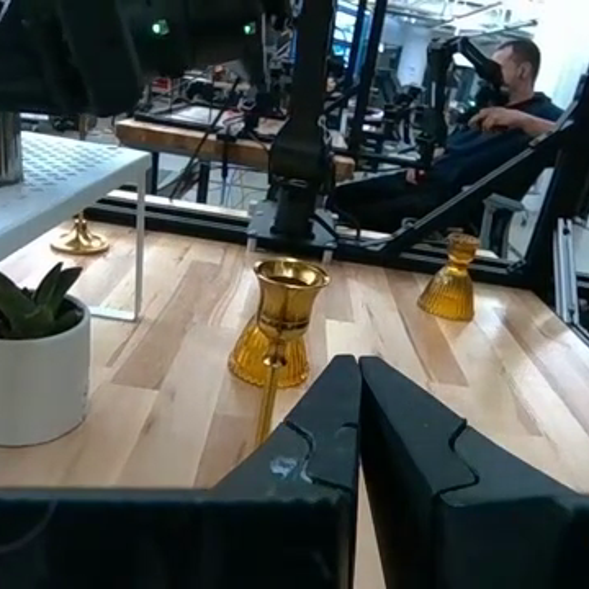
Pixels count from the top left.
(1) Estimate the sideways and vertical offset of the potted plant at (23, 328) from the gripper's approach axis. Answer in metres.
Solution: 0.189 m to the left and 0.071 m down
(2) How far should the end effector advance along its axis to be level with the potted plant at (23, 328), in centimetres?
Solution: 20.1 cm
